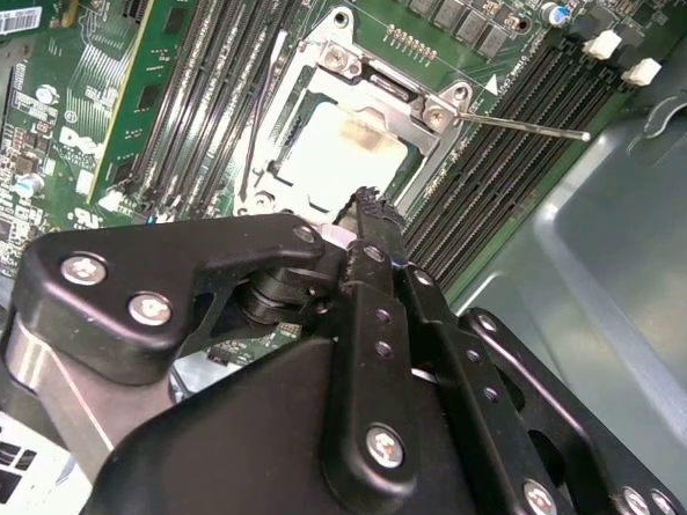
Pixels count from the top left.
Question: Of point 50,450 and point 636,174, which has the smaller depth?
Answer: point 636,174

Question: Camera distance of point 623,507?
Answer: 8 centimetres

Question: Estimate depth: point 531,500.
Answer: 7 centimetres

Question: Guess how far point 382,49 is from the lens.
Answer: 18 centimetres

